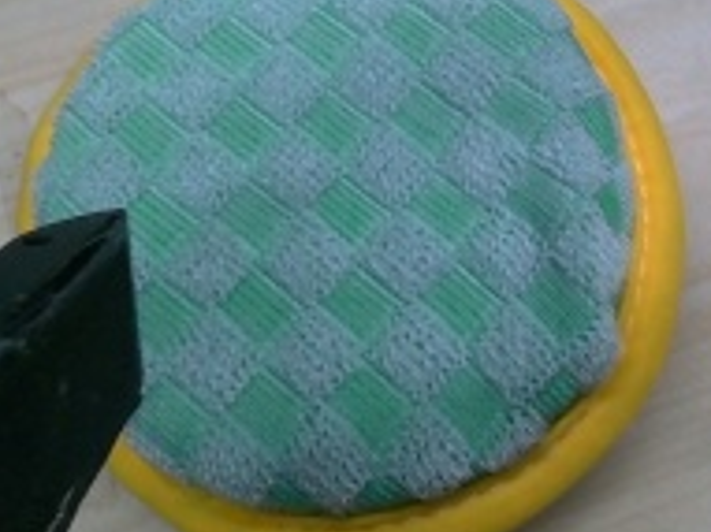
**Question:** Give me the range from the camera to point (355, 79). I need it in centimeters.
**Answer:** 14.0 cm

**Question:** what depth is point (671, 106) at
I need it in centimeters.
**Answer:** 16.1 cm

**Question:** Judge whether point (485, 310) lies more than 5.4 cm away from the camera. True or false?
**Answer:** True

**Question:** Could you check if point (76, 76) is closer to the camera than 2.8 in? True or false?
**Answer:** False

